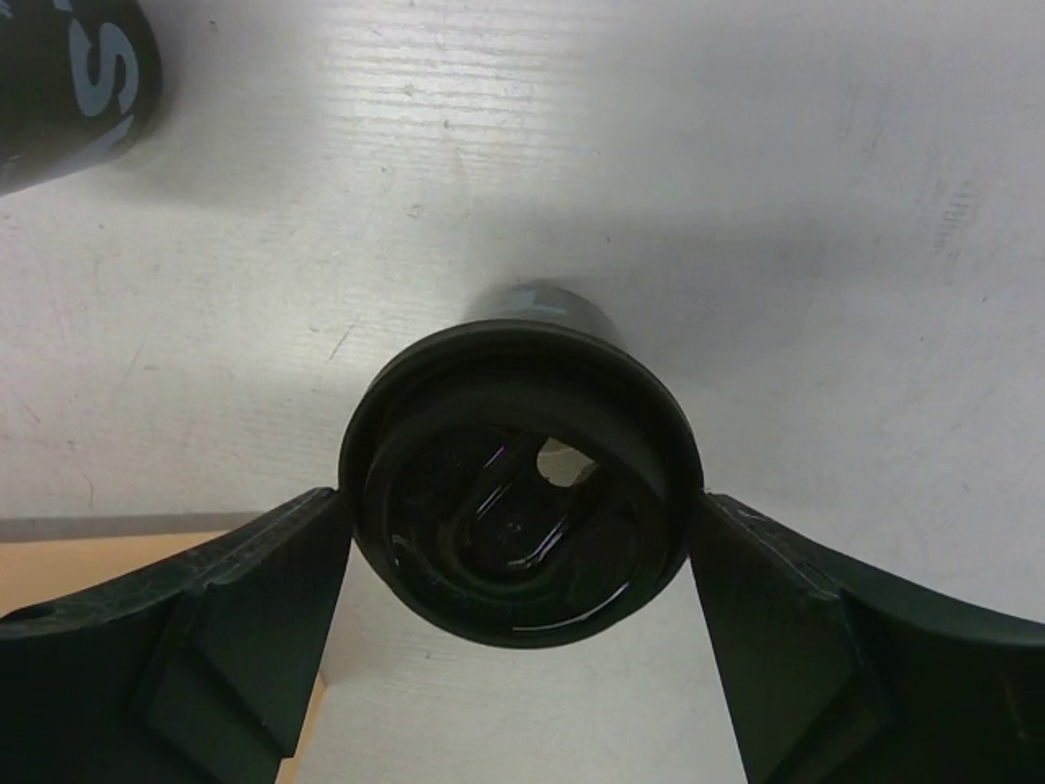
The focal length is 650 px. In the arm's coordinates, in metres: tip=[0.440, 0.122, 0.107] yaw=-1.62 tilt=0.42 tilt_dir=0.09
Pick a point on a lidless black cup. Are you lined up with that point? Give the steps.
Lidless black cup: pixel (524, 481)
Spot straight below the gripper: (506, 470)
Error right in the image ≈ 0.004 m
Error up in the image ≈ 0.001 m
Image right, in the arm's axes = (cos(yaw), sin(yaw)) = (cos(-1.62), sin(-1.62)) = (-0.049, -0.999)
Image up, in the arm's axes = (-sin(yaw), cos(yaw)) = (0.999, -0.049)
Move = error right × image right + error up × image up = 0.004 × (-0.049, -0.999) + 0.001 × (0.999, -0.049) = (0.001, -0.004) m
New position = tip + move = (0.440, 0.122) + (0.001, -0.004) = (0.441, 0.118) m
Length of the move = √(0.001² + (-0.004)²) = 0.004 m
Lined up (within 0.02 m)? 0.004 < 0.02, so yes
